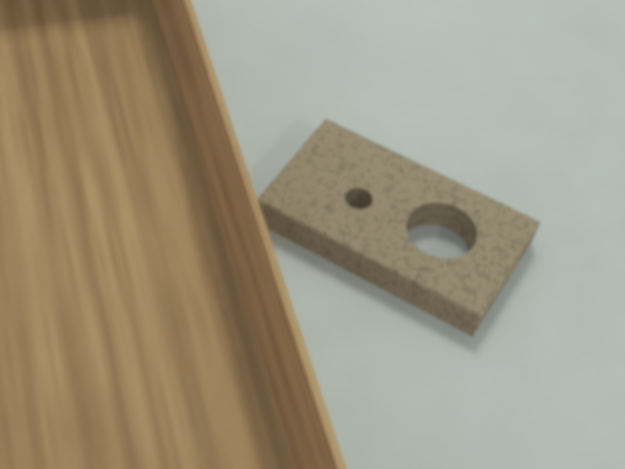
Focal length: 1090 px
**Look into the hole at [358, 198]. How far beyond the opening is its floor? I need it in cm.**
0.8cm.

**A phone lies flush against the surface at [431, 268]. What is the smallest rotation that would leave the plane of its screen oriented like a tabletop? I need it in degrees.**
0 degrees.

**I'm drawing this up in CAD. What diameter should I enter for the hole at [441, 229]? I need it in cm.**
1.9cm.

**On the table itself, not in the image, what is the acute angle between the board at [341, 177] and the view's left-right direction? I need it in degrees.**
30 degrees.

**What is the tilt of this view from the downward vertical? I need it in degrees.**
39 degrees.

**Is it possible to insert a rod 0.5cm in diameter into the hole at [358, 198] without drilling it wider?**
Yes.

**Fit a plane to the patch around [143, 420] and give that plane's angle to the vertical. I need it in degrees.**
90 degrees.

